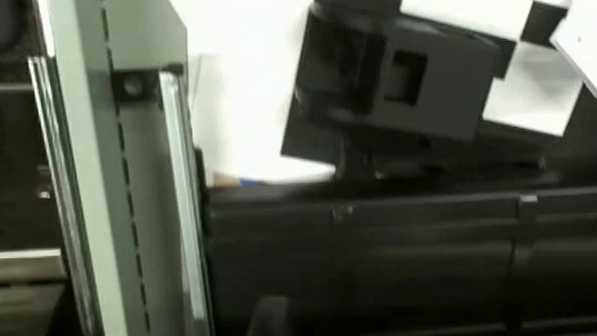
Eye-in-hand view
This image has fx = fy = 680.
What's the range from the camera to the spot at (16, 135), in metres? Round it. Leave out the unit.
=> 0.68
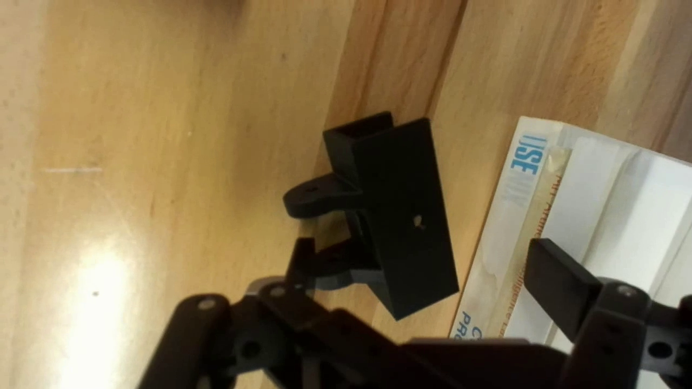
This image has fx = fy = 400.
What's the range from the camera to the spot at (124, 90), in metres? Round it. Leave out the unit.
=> 0.13
